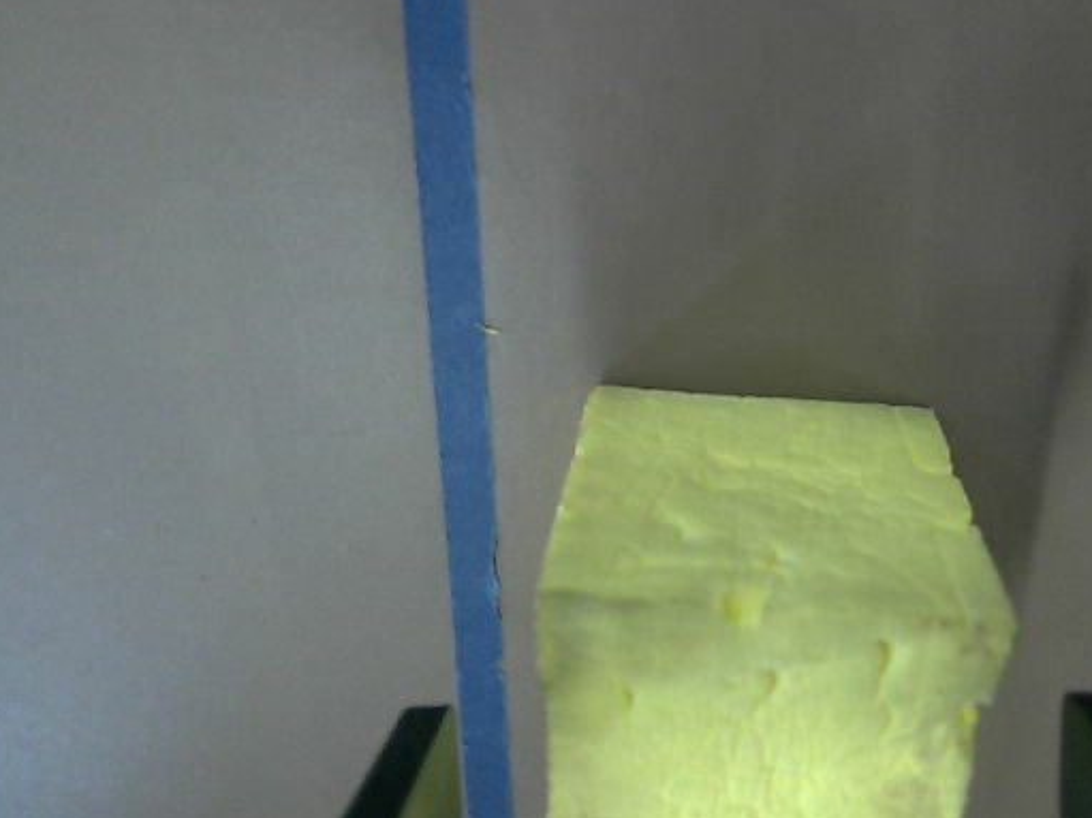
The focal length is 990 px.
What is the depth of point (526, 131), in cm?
16.0
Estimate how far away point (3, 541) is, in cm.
19.4
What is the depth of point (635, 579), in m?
0.13
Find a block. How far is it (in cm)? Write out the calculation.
Pixel: (768, 650)
Edge pixels: (537, 625), (1016, 625)
Span in the image = 1016 - 537 = 479 px
Real span ≈ 6.1 cm
Depth = focal length · real span / span in the image = 990 · 6.1 / 479 = 12.6 cm
